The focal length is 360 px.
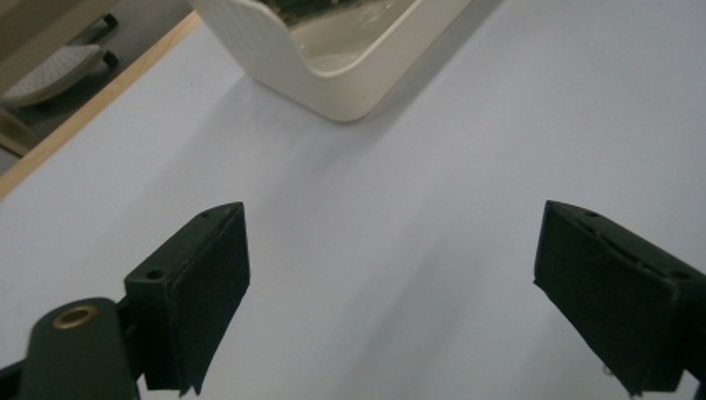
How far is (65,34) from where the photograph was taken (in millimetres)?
1060

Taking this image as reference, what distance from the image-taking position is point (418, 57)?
0.793 ft

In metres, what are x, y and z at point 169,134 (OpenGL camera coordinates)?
(-0.146, 0.052, -0.284)

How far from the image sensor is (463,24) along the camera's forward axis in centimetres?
26.0

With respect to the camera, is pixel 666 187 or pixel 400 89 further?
pixel 400 89

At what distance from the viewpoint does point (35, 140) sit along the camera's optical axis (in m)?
1.311

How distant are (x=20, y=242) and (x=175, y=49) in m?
0.206

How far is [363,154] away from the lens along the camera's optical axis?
22.7cm

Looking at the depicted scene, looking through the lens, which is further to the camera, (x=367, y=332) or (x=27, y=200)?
(x=27, y=200)

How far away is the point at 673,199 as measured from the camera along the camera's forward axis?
168 millimetres

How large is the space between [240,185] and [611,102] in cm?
22.7

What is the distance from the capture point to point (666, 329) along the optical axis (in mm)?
63

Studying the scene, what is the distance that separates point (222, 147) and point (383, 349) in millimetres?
179

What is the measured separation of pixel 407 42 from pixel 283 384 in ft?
0.654

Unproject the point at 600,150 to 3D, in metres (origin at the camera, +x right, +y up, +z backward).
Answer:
(0.130, 0.026, -0.188)

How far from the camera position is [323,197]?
218 mm

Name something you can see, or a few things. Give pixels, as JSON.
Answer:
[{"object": "cream tray", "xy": [333, 67]}]

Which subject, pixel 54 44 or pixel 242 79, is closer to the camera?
pixel 242 79
